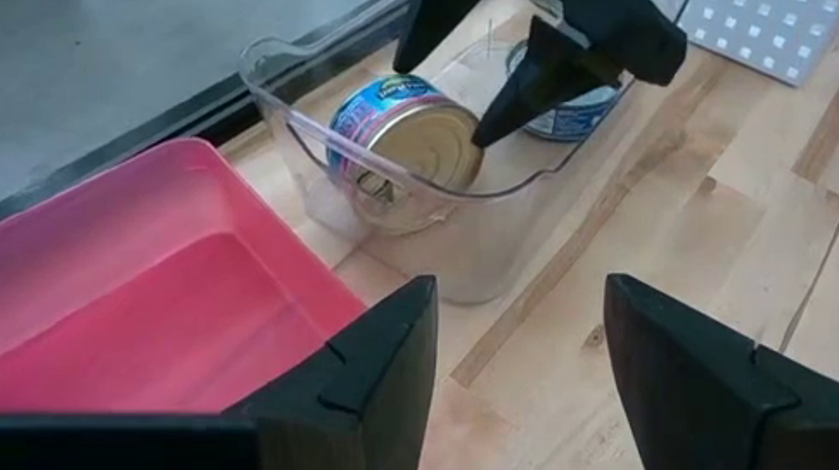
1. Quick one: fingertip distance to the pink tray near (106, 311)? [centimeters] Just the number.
29
